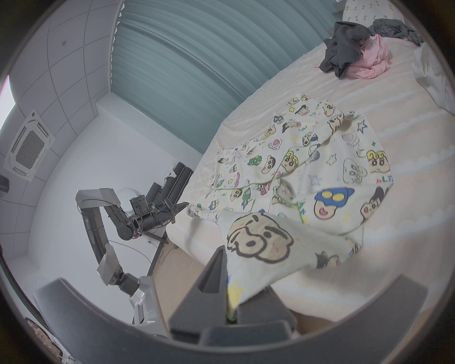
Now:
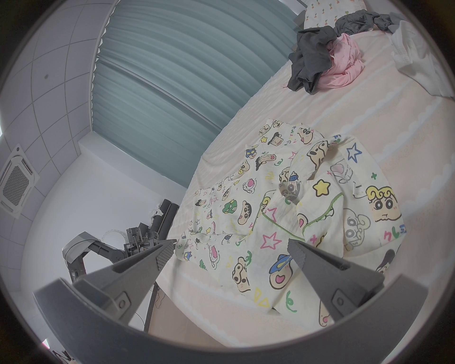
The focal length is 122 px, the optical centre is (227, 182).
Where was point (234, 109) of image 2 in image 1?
[260, 79]
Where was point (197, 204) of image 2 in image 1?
[219, 161]
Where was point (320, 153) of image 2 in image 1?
[337, 122]
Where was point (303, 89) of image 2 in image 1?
[333, 73]
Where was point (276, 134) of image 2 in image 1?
[304, 106]
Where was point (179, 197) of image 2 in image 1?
[194, 162]
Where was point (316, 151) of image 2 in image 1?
[334, 120]
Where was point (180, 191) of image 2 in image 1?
[196, 156]
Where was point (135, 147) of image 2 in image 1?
[155, 109]
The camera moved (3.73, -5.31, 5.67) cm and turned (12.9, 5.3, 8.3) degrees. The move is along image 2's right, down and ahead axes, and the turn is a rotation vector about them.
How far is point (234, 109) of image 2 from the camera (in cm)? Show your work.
In image 1: (260, 79)
Lens distortion: too large to triangulate
Depth by eye: about 139.2 cm
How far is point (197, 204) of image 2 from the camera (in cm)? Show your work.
In image 1: (219, 161)
Lens distortion: small
Corrected for the turn = (219, 161) rotated by (-12.9, -5.3, -8.3) degrees = (207, 191)
Parallax in y = 191 - 204 = -13 px
Pixels from centre = 191 - 182 = 9 px
Depth = (focal length * move down - pixels from centre * move ahead) / parallax = (122 * (-5.31) - 9 * 5.67) / (-13) = (-647.82 - 51.03) / (-13) = -698.85 / (-13) = 53.8 cm
